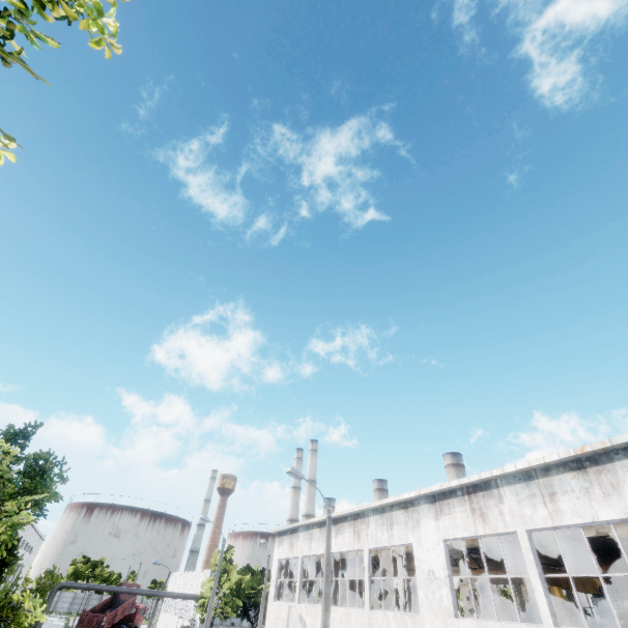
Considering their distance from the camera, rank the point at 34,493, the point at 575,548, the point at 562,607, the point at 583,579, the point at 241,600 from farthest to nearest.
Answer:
the point at 241,600 > the point at 575,548 > the point at 583,579 > the point at 562,607 > the point at 34,493

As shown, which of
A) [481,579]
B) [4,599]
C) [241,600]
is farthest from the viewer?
[241,600]

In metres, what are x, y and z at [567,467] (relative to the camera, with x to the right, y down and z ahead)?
(9.07, 5.48, 12.00)

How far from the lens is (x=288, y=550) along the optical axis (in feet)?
87.1

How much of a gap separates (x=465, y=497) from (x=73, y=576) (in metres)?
105

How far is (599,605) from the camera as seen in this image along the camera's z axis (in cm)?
1602

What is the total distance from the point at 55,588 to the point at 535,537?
45.9m

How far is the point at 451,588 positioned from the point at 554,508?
5879mm

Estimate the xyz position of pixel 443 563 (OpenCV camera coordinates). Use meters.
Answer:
(5.69, 10.97, 14.83)

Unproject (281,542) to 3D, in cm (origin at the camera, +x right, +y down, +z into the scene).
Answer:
(-275, 1907, 2806)

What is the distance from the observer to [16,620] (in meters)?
9.13

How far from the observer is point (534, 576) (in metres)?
11.7

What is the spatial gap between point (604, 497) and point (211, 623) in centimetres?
4296

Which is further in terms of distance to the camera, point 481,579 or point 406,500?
point 481,579

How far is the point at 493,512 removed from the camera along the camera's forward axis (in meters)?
13.7

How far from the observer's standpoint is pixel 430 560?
15407 millimetres

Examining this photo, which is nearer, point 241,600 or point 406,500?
point 406,500

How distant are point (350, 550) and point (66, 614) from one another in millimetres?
90042

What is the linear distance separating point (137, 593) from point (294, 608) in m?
26.1

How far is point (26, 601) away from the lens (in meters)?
9.44

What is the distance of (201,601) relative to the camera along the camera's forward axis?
3605cm

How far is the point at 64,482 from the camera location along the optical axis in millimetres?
11432

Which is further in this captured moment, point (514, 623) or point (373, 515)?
point (373, 515)
